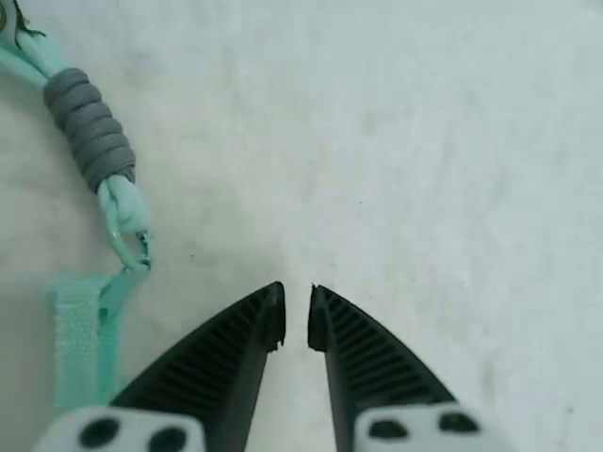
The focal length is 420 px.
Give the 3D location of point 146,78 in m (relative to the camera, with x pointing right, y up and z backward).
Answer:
(-0.060, 0.054, -0.157)

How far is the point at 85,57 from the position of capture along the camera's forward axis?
6.07 inches

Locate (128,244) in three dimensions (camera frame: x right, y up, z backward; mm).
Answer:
(-64, -6, -150)

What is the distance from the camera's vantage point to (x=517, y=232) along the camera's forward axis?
6.71 inches

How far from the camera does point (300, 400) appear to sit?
0.511ft

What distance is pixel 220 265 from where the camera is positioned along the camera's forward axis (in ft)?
0.509

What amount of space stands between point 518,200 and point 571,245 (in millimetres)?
29

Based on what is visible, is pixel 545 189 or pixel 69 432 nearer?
pixel 69 432

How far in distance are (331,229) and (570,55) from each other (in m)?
0.126

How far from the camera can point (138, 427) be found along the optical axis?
74 millimetres

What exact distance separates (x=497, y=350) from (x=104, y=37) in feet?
0.623

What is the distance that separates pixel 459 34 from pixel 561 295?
113mm

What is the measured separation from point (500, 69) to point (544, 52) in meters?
0.021

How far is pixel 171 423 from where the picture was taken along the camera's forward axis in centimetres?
7.5

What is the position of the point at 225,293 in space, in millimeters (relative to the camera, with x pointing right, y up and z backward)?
(-31, -24, -155)

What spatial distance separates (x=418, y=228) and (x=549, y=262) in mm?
55

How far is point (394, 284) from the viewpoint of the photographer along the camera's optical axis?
0.163m

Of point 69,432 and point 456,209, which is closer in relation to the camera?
point 69,432

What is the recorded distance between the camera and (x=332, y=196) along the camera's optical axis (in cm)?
16.2

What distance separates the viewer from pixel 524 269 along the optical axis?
16.9 cm
